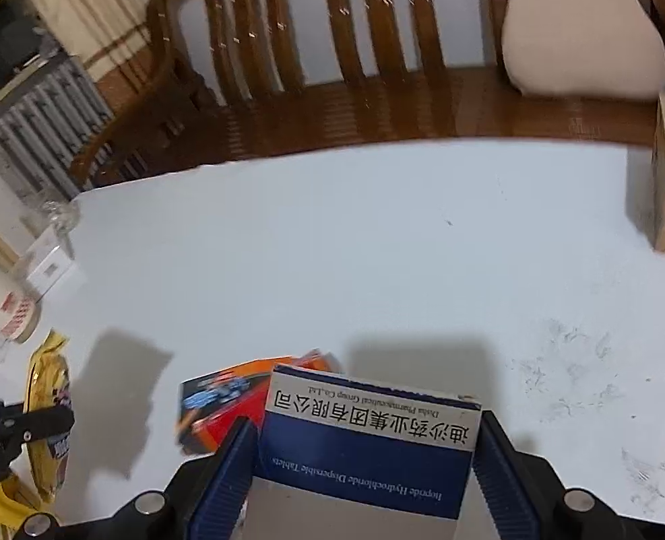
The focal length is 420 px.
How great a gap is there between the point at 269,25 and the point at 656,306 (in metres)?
1.349

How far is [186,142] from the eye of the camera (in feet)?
4.440

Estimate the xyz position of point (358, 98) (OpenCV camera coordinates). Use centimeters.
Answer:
(6.5, -47.7, 108.2)

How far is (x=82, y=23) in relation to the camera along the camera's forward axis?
1.025 meters

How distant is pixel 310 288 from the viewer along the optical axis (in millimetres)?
337

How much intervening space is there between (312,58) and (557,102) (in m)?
0.794

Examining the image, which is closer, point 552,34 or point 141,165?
point 552,34

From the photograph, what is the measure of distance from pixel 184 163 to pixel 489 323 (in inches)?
46.45

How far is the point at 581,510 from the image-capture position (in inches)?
2.35

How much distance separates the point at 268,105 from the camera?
1.286 meters

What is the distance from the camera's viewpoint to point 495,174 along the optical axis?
35.4 cm

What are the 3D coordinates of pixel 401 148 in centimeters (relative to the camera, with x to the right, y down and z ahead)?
(7.1, -13.2, 42.9)

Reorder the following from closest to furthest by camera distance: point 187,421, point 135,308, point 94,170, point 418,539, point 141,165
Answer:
point 418,539, point 187,421, point 135,308, point 94,170, point 141,165

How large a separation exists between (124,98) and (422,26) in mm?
999

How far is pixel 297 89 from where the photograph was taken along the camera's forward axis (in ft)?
4.226

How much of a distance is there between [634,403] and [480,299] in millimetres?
127

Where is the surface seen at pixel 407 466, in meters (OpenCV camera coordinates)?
(0.019, 0.050, 0.096)

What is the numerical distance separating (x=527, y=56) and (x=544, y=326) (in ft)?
2.606

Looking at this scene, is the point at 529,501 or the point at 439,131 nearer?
the point at 529,501

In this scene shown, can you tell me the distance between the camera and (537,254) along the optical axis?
0.281 meters

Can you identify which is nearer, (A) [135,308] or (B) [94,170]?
(A) [135,308]

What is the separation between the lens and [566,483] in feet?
0.572

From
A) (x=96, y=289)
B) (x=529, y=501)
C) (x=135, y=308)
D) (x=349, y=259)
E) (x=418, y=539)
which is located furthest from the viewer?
(x=96, y=289)
